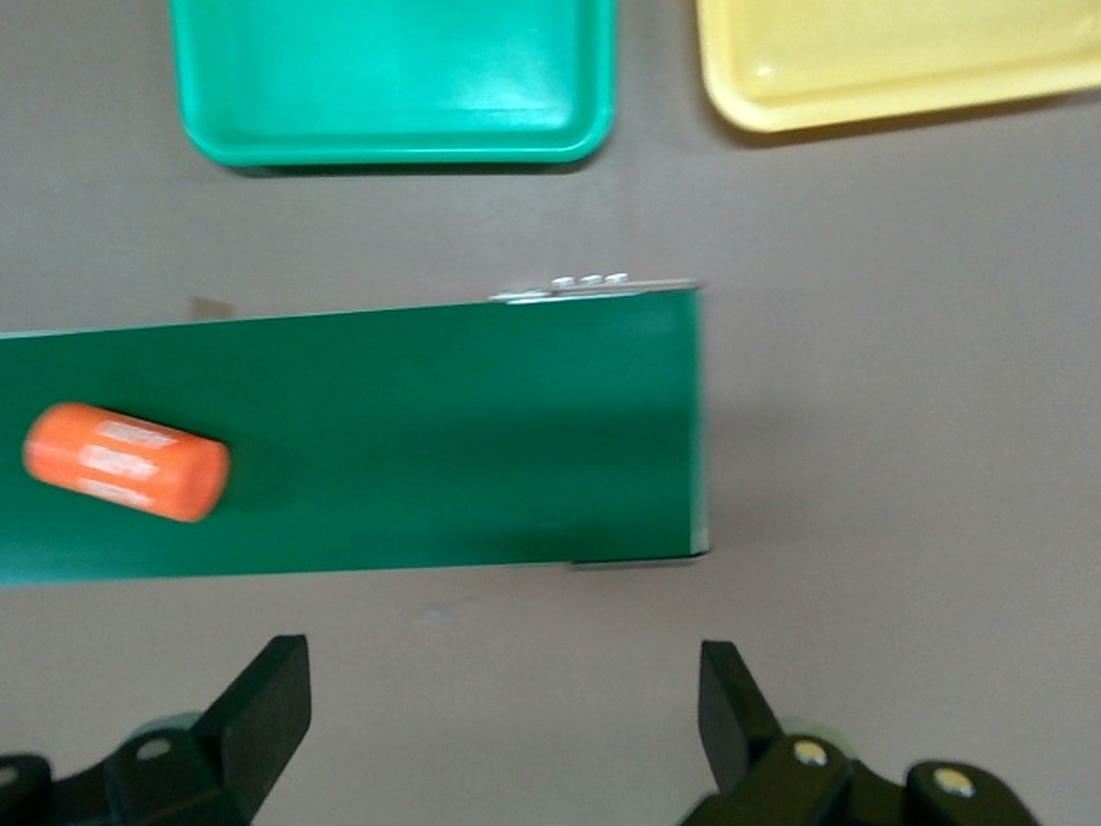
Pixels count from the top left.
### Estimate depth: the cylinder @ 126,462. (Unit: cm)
Depth: 34.8 centimetres.

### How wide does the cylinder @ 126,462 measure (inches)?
Just about 1.8 inches.

